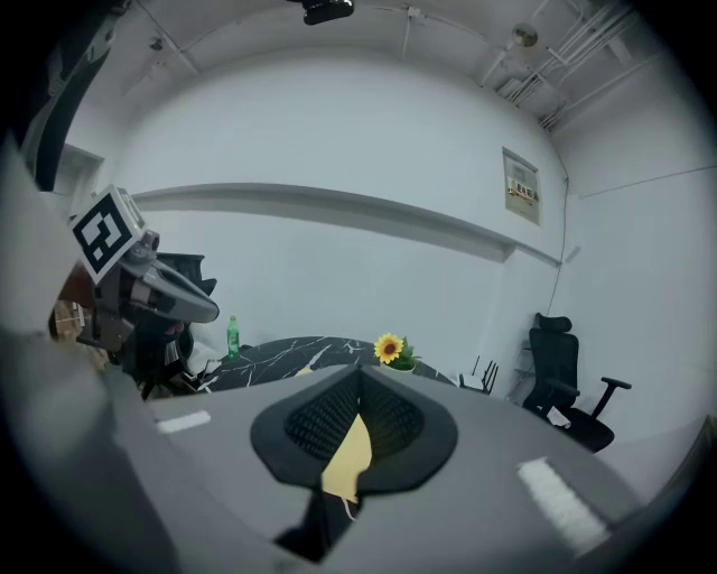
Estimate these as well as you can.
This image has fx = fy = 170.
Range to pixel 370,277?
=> around 1030 millimeters
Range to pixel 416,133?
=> around 818 millimeters
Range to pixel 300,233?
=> around 989 millimeters
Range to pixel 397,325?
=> around 1069 millimeters
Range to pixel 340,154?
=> around 815 millimeters
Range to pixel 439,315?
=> around 1075 millimeters
